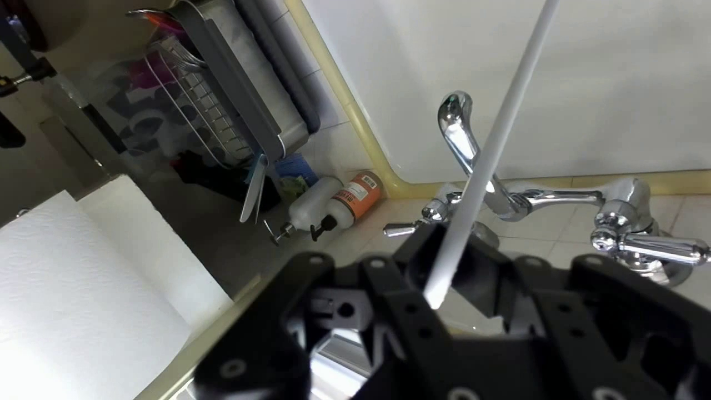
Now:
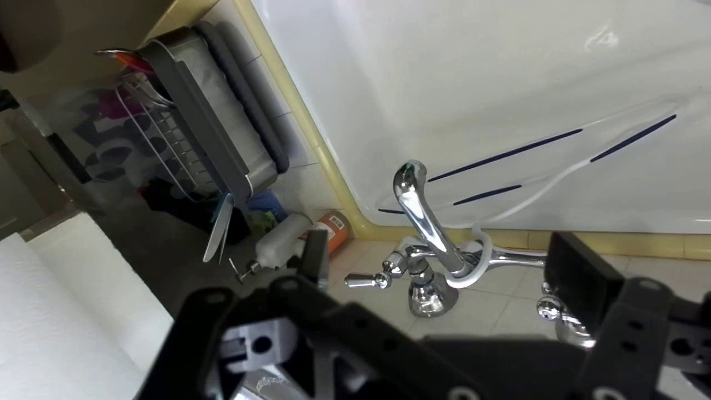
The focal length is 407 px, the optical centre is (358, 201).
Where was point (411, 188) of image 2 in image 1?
[457, 119]
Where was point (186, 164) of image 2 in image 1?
[217, 132]
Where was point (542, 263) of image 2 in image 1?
[594, 198]
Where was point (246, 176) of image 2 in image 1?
[279, 136]
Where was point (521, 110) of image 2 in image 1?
[562, 54]
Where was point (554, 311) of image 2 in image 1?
[610, 241]
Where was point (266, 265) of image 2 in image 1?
[300, 227]
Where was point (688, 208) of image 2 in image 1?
out of view
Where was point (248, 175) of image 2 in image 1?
[280, 135]
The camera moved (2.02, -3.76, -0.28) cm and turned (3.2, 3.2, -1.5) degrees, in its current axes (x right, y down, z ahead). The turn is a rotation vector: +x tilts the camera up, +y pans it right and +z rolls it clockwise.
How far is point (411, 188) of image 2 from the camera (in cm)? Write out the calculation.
Match in image 1: (457, 119)
Lens distortion: small
Without the rotation = (457, 119) rotated by (-3.2, -3.2, 1.5) degrees = (434, 146)
Parallax in y = 146 - 188 = -42 px
Pixels from centre = 146 - 201 = -55 px
Depth = (focal length * move down - pixels from centre * move ahead) / parallax = (407 * (-3.76) - (-55) * (-0.28)) / (-42) = (-1530.32 - 15.4) / (-42) = -1545.72 / (-42) = 36.8 cm
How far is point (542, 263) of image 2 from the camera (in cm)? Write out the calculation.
Match in image 1: (594, 198)
Lens distortion: small
Without the rotation = (594, 198) rotated by (-3.2, -3.2, 1.5) degrees = (565, 226)
Parallax in y = 226 - 263 = -37 px
Pixels from centre = 226 - 201 = 25 px
Depth = (focal length * move down - pixels from centre * move ahead) / parallax = (407 * (-3.76) - 25 * (-0.28)) / (-37) = (-1530.32 - (-7)) / (-37) = -1523.32 / (-37) = 41.2 cm
